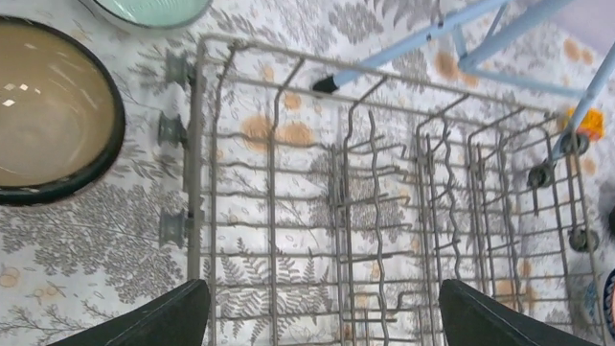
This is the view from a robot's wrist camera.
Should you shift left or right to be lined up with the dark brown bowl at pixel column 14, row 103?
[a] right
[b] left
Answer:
b
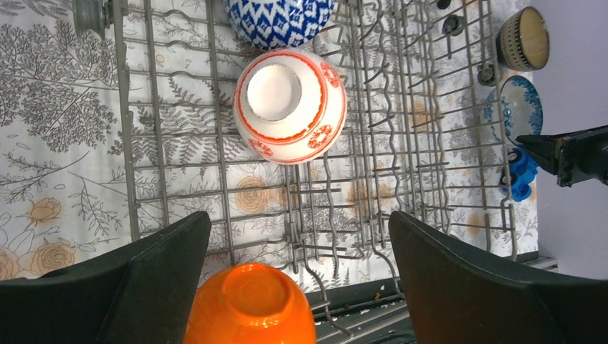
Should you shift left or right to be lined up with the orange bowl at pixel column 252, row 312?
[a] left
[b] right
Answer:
a
